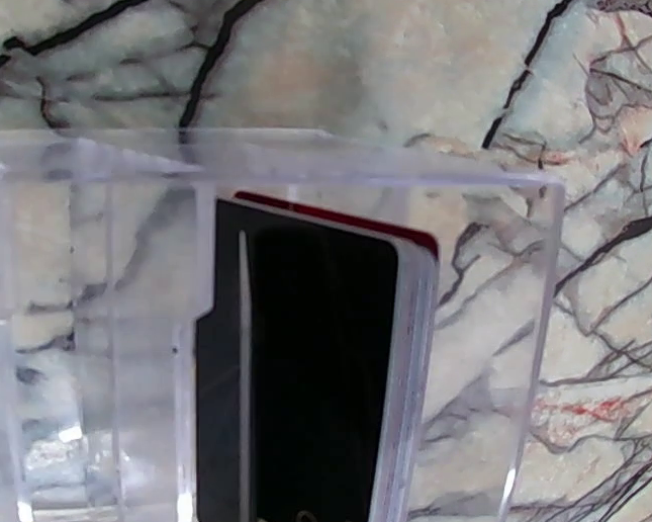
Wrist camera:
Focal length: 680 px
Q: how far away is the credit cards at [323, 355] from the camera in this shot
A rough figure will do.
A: Close to 0.11 m.
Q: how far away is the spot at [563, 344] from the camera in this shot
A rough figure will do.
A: Close to 0.24 m.
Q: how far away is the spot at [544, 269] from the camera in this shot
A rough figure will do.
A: Close to 0.22 m.
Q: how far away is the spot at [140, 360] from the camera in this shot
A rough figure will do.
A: Close to 0.17 m.
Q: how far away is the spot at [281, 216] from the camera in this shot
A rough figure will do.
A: Close to 0.11 m.
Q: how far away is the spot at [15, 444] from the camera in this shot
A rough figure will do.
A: Close to 0.16 m.
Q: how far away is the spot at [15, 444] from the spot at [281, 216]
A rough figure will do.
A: Roughly 0.11 m in a straight line.
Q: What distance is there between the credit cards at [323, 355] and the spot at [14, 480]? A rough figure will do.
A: My estimate is 0.11 m.
